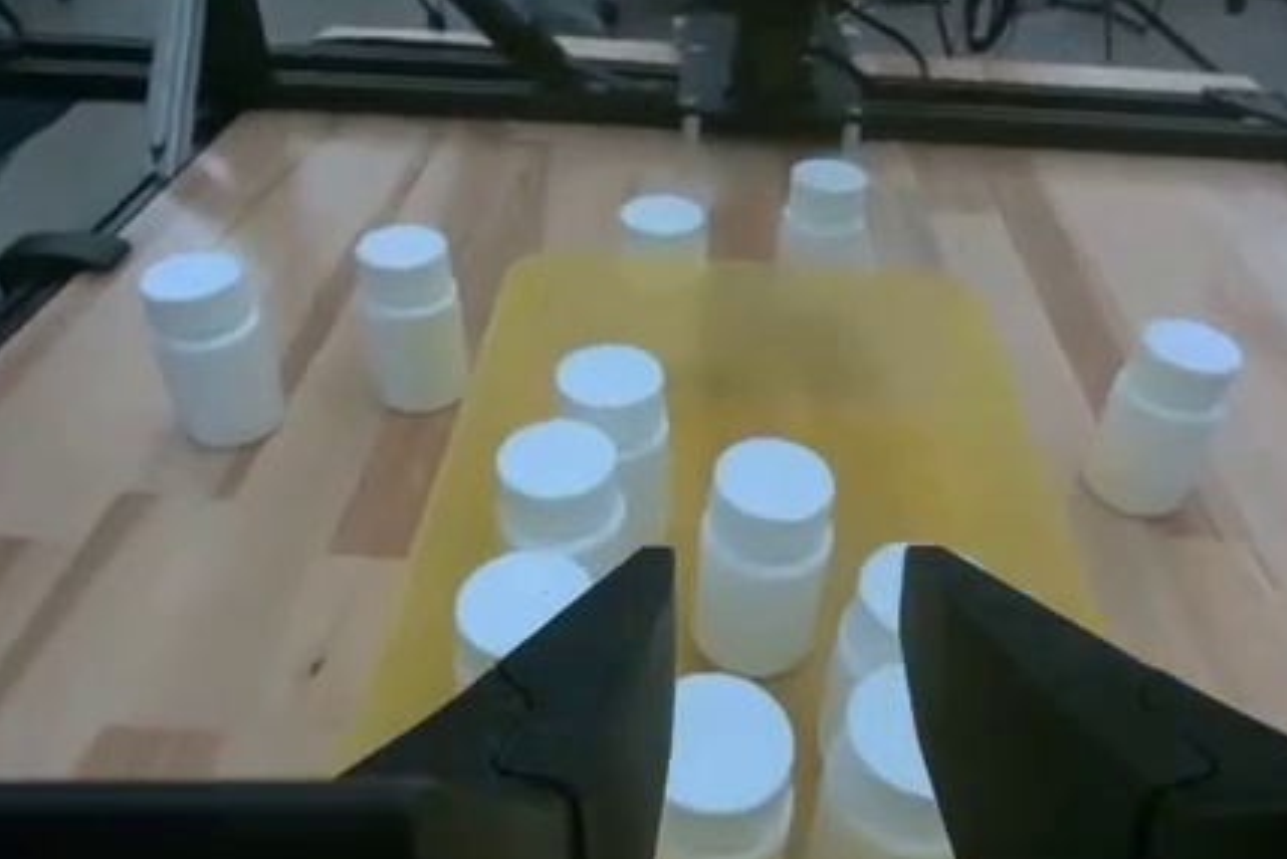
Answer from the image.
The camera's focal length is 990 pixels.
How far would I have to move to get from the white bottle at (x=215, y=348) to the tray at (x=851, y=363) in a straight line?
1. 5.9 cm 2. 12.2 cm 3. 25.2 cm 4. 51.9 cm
3
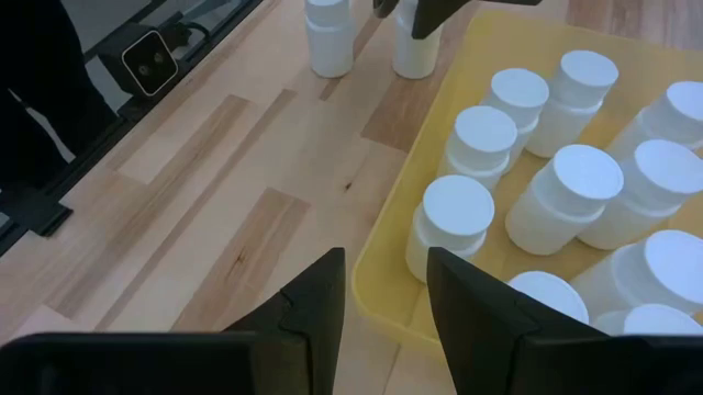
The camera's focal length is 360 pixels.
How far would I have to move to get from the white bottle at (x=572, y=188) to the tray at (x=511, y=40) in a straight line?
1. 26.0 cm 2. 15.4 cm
2
